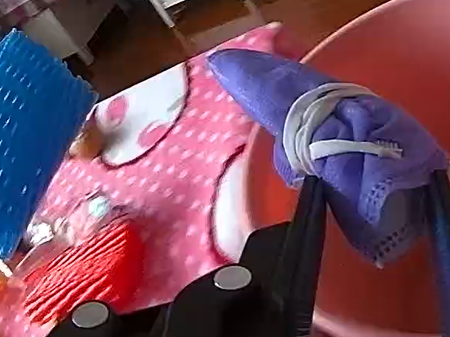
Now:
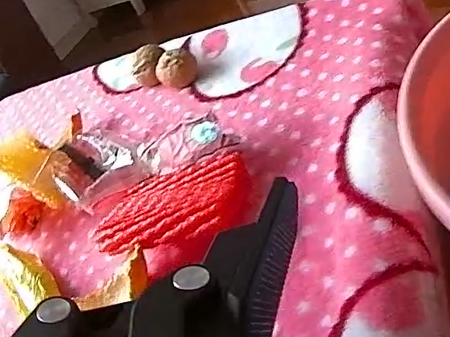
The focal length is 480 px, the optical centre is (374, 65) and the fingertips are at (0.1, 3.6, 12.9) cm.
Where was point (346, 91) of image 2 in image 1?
[218, 151]
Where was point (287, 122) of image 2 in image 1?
[173, 185]
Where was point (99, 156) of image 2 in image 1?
[27, 234]
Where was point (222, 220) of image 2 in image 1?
[114, 288]
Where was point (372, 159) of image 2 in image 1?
[232, 220]
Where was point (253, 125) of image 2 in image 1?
[146, 191]
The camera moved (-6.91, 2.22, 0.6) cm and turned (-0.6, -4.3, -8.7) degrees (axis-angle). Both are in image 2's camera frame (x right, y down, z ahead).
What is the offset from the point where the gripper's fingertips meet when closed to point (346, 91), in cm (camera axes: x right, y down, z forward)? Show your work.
Same point in image 1: (218, 151)
Lens distortion: too large to triangulate
Depth ≈ 30.1 cm
Right of the camera = (x - centre x) × depth / focal length = (346 - 374) × 30.1 / 480 = -1.8 cm
Down from the camera = (y - centre y) × depth / focal length = (91 - 65) × 30.1 / 480 = 1.6 cm
Offset = (right, down, depth) - fingertips = (-1.8, 1.6, 30.1) - (0.1, 3.6, 12.9) = (-1.9, -2.0, 17.2) cm
Between the fingers? no
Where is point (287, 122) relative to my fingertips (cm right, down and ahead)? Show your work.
Same point in image 1: (173, 185)
Lens distortion: too large to triangulate
Depth ≈ 30.6 cm
Right of the camera = (x - centre x) × depth / focal length = (287 - 374) × 30.6 / 480 = -5.5 cm
Down from the camera = (y - centre y) × depth / focal length = (122 - 65) × 30.6 / 480 = 3.6 cm
Offset = (right, down, depth) - fingertips = (-5.5, 3.6, 30.6) - (0.1, 3.6, 12.9) = (-5.6, 0.0, 17.7) cm
Between the fingers? no
